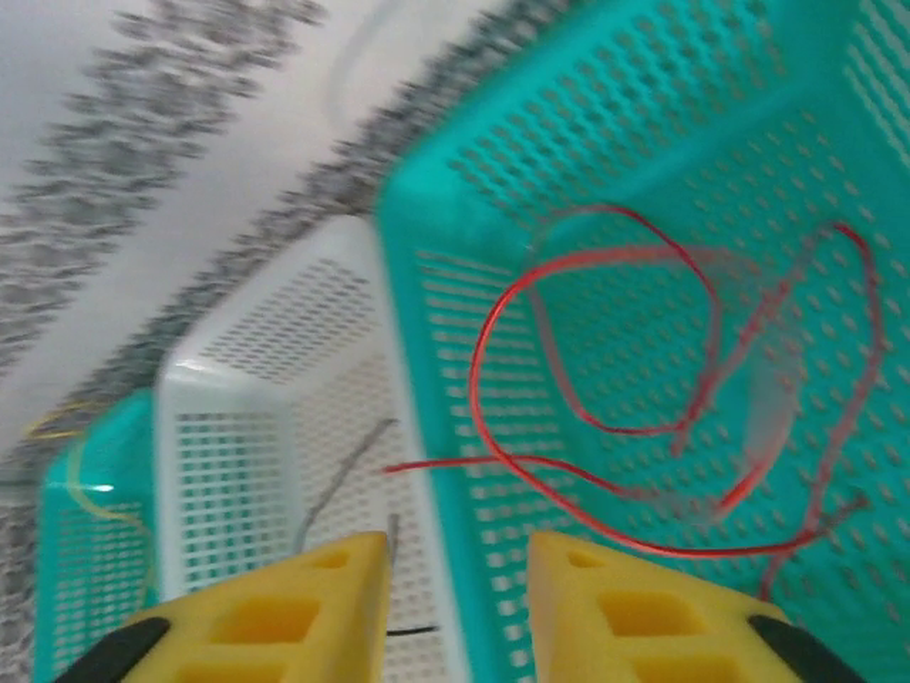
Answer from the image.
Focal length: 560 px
Between the white basket near (279, 383) and the teal basket near (744, 121), the end-of-arm tool is nearest to the teal basket.
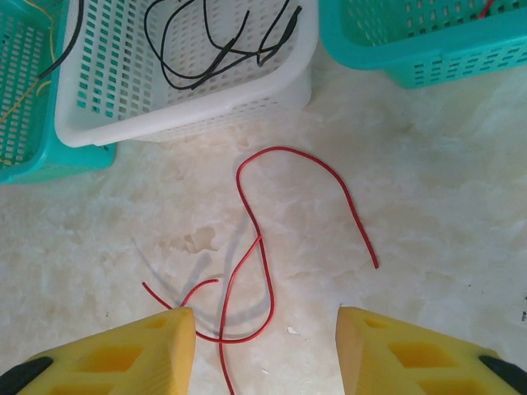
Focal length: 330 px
Between the white basket near (116, 96) and the teal basket near (425, 43), the end-of-arm tool is nearest to the teal basket.
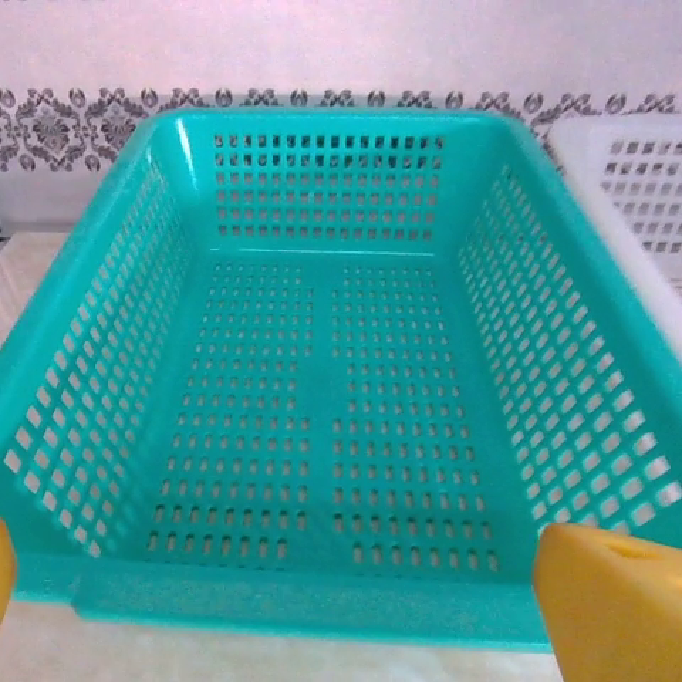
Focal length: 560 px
Between the teal basket near (330, 351) and the white basket near (650, 178), the end-of-arm tool is nearest to the teal basket.
